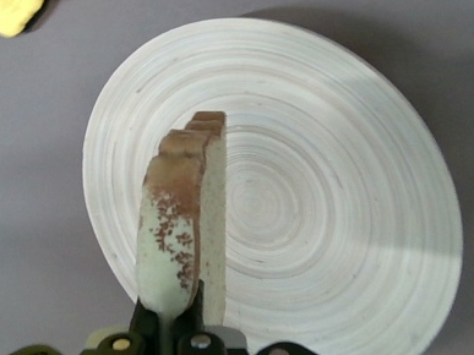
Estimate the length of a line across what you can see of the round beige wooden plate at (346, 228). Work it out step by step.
Physical size ≈ 28.6 cm
Edges: (93, 109), (459, 269)
Size in pixels = √((459 − 93)² + (269 − 109)²) = 399 px
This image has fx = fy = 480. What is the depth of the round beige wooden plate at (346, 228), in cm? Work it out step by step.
Depth = focal length × physical size ÷ size in pixels = 480 × 28.6 ÷ 399 = 34.4 cm
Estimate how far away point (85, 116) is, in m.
0.456
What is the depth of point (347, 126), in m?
0.315
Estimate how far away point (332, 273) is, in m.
0.352
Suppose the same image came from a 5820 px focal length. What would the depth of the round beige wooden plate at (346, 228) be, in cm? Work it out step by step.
Depth = focal length × physical size ÷ size in pixels = 5820 × 28.6 ÷ 399 = 417.2 cm
